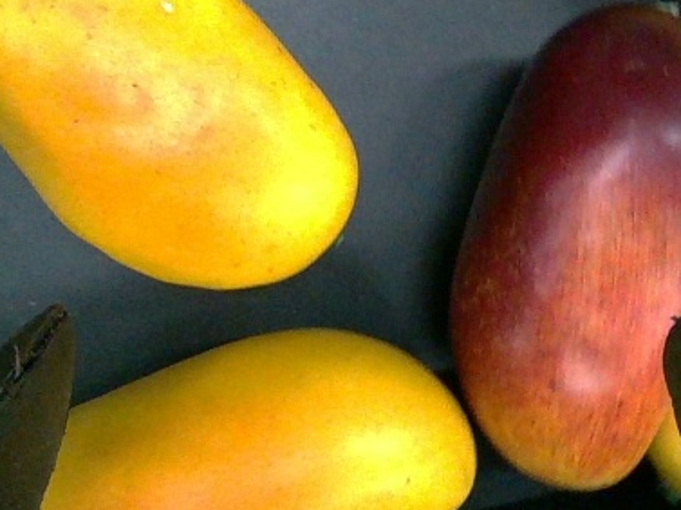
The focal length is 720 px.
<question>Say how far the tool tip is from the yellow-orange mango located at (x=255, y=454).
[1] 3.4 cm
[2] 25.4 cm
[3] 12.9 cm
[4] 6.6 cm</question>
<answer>[4]</answer>
